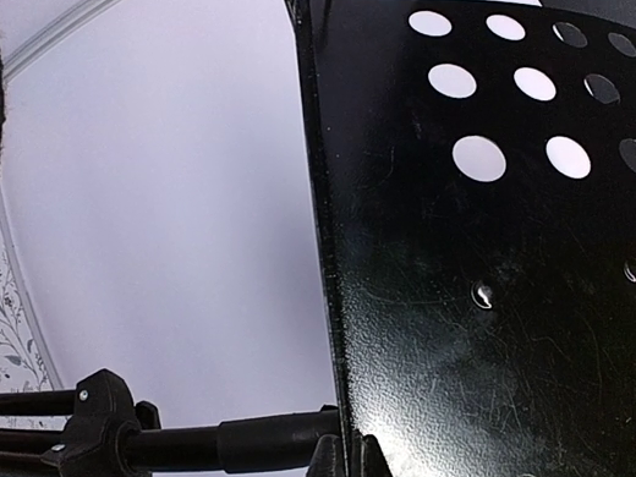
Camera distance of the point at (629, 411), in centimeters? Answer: 10.4 centimeters.
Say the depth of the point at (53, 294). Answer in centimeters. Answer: 58.4 centimeters.
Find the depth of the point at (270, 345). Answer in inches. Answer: 21.6 inches.
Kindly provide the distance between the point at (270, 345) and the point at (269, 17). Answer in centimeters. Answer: 46.9 centimeters.
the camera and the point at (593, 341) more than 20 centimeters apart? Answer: Nope.
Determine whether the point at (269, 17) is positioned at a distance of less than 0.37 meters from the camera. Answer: Nope.
